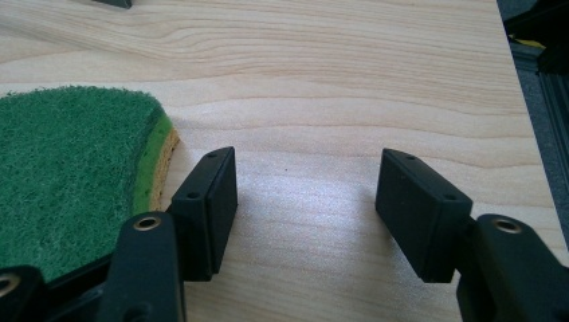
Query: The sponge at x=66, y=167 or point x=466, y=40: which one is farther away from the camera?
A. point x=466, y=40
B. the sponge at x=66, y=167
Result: A.
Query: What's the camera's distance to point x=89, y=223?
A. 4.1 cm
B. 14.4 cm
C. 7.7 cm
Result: C.
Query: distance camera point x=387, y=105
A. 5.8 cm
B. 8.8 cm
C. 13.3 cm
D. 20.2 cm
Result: C.
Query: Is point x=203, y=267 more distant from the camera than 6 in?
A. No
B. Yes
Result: A.
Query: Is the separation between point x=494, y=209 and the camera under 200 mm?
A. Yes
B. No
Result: A.
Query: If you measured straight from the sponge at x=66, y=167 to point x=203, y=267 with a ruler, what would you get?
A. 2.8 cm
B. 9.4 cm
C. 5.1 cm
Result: C.
